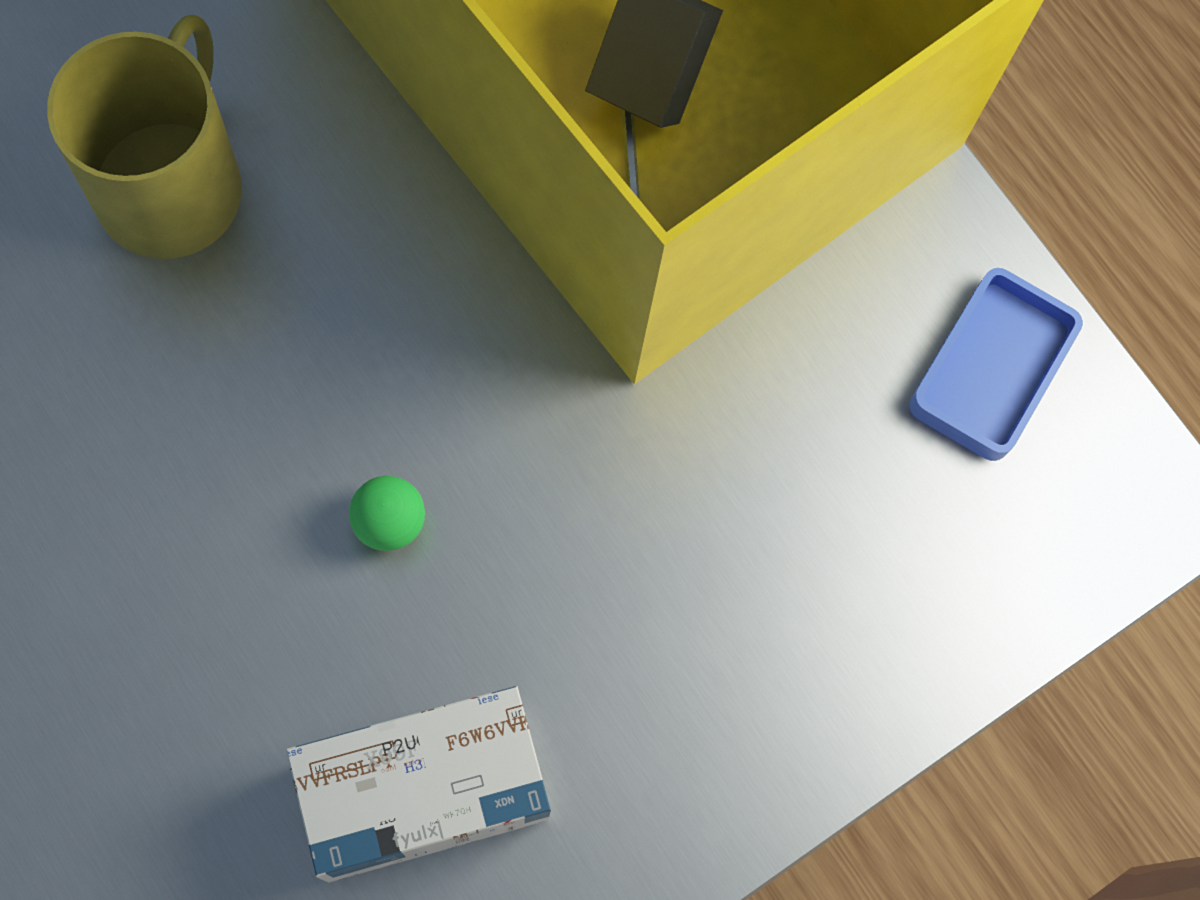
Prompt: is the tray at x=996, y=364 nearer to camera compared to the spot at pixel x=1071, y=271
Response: Yes.

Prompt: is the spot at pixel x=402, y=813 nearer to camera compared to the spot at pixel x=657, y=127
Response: Yes.

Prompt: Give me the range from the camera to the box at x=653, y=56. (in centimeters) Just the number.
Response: 108.6

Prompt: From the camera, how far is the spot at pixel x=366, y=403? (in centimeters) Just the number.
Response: 108.1

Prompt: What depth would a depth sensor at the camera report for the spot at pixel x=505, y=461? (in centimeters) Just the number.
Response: 107.6

